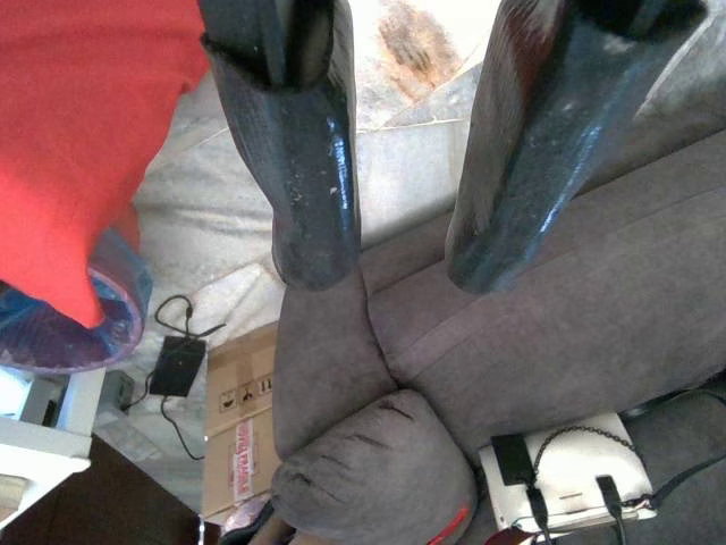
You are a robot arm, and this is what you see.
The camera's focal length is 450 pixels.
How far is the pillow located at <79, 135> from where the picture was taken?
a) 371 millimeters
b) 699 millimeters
a
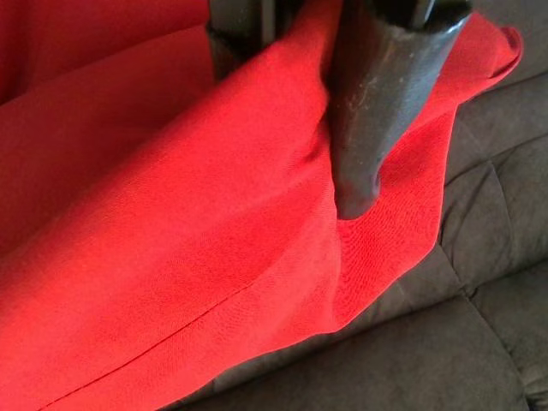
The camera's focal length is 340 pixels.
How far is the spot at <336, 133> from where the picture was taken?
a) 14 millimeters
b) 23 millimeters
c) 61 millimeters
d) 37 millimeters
c
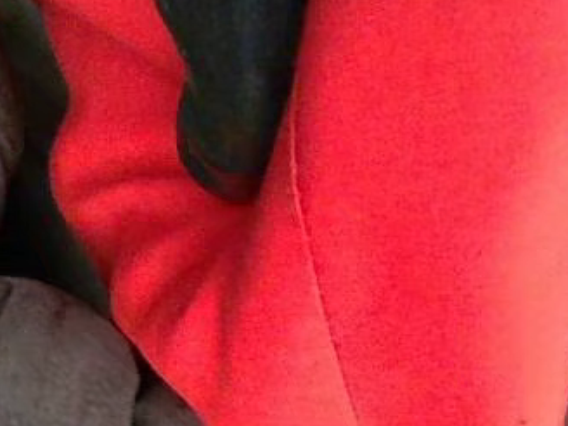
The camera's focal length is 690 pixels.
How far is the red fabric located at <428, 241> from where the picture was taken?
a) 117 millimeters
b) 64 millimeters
b
